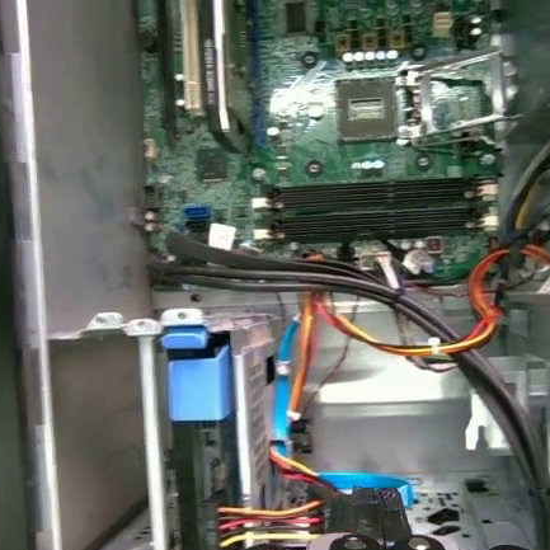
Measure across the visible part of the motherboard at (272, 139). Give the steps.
Actual size: about 23.9 cm
Edge pixels: (145, 139), (493, 139)
Apparent size = 493 - 145 = 348 px
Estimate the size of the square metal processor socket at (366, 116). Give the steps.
Actual size: about 4.2 cm
Edge pixels: (365, 79), (368, 140)
Apparent size = sqrt((368 - 365)^2 + (140 - 79)^2) = 61 px
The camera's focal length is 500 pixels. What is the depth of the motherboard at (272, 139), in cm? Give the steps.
Distance = focal length * actual size / apparent size = 500 * 23.9 / 348 = 34.3 cm
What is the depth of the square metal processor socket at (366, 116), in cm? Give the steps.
Distance = focal length * actual size / apparent size = 500 * 4.2 / 61 = 34.4 cm
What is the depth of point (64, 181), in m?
0.27
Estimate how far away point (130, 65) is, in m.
0.34
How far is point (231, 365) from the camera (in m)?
0.22
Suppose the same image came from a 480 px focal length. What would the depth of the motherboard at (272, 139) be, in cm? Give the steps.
Distance = focal length * actual size / apparent size = 480 * 23.9 / 348 = 33.0 cm
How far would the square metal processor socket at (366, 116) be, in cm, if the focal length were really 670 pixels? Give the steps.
Distance = focal length * actual size / apparent size = 670 * 4.2 / 61 = 46.1 cm
